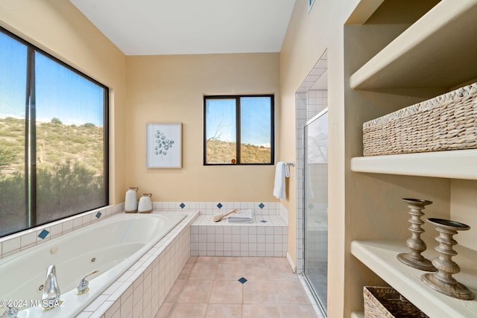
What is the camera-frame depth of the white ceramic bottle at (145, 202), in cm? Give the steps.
Edges: (145, 193), (145, 213)
Actual span across the view ~ 26.7 cm
Span in pixels = 213 - 193 = 20 px
Focal length ~ 190 px
Depth = focal length * actual span / span in pixels = 190 * 26.7 / 20 = 253.7 cm
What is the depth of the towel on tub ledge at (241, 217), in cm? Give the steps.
Edges: (228, 216), (252, 216)
Actual span across the view ~ 30.9 cm
Span in pixels = 252 - 228 = 24 px
Depth = focal length * actual span / span in pixels = 190 * 30.9 / 24 = 244.6 cm
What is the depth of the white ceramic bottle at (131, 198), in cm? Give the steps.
Edges: (131, 187), (130, 212)
Actual span across the view ~ 34.9 cm
Span in pixels = sqrt((131 - 130)**2 + (212 - 187)**2) = 25 px
Depth = focal length * actual span / span in pixels = 190 * 34.9 / 25 = 265.2 cm
